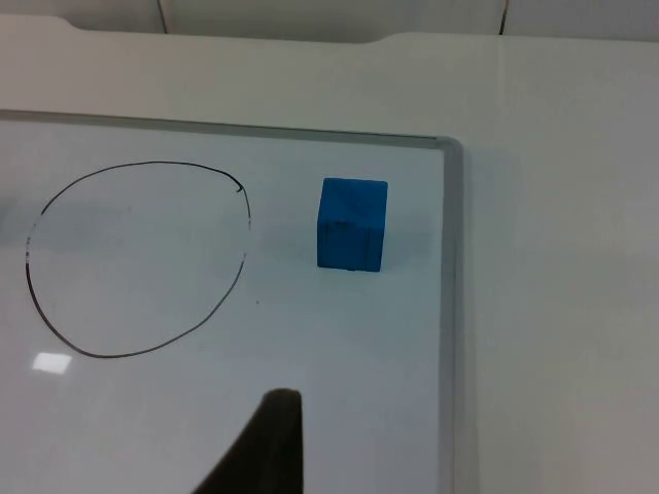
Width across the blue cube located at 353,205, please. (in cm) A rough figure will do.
Something like 5 centimetres.
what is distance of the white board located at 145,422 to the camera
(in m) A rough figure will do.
Its depth is about 0.40 metres.
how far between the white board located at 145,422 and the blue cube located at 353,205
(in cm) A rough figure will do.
Roughly 20 centimetres.
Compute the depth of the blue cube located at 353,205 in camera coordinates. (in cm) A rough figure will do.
Its depth is about 46 centimetres.
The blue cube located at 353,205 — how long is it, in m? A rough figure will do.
Roughly 0.07 metres.
